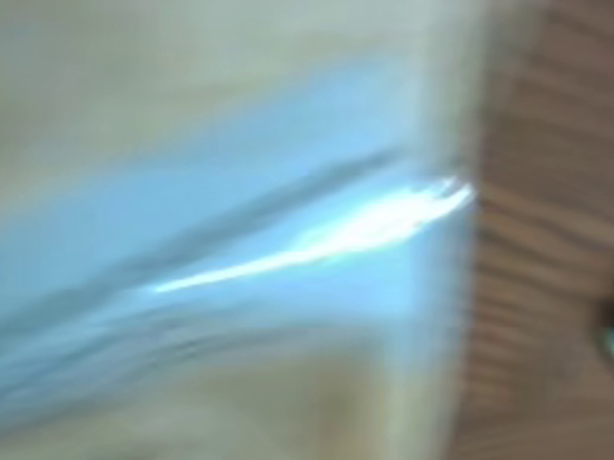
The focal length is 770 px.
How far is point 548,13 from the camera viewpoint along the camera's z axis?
0.230 meters

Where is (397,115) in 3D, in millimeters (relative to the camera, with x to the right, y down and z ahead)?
(21, -28, 201)

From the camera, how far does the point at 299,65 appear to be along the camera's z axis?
174mm

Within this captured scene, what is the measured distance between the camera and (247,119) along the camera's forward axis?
0.553ft

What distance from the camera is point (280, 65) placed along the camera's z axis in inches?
6.70

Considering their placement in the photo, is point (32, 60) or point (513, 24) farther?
point (513, 24)

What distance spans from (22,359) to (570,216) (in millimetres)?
192

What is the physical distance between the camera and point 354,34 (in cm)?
18.2

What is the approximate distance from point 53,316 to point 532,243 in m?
0.166

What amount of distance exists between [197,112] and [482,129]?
0.316ft

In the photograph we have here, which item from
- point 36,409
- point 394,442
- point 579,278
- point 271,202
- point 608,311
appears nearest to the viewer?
point 36,409

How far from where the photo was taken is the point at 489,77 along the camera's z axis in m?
0.221

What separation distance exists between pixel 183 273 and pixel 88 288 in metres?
0.024

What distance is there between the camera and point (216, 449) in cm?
19.3

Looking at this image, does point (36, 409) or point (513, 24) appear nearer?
point (36, 409)

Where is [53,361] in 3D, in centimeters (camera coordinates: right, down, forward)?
(-5.2, 2.7, 15.2)

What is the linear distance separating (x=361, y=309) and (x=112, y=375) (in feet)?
0.254

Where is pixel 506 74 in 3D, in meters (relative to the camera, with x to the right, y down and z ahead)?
(0.051, -0.041, 0.226)

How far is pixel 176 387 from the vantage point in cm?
17.7

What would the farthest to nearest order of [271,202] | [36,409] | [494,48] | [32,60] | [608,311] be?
[608,311] → [494,48] → [271,202] → [36,409] → [32,60]

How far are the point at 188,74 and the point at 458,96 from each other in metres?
0.086

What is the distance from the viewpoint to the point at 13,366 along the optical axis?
145mm

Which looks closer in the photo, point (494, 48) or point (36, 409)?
point (36, 409)
